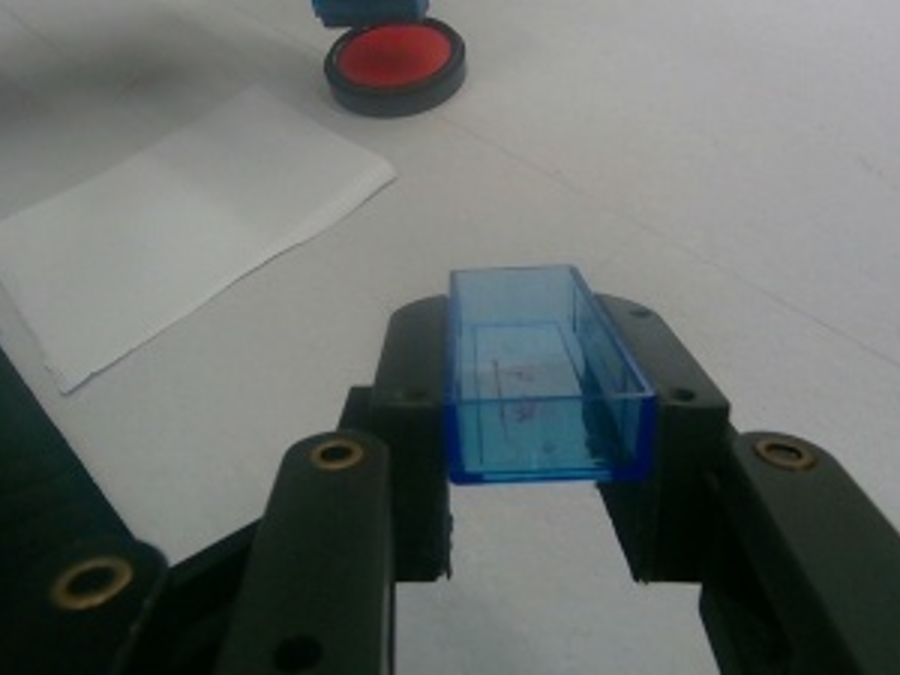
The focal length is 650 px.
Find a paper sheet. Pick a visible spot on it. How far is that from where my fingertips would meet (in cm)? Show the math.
Where the fingertips would meet: at (511, 363), depth ≈ 11.2 cm
Paper sheet: at (118, 253), depth ≈ 26.7 cm
Forward = object depth - fingertip depth = 26.7 - 11.2 = 15.5 cm
Right of the fingertips ≈ -14.9 cm
Down from the fingertips ≈ -3.4 cm
Total distance = √(forward² + right² + down²) = √(15.5² + (-14.9)² + (-3.4)²) = 21.8 cm
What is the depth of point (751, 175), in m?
0.262
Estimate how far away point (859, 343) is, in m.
0.211
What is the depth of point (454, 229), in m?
0.258
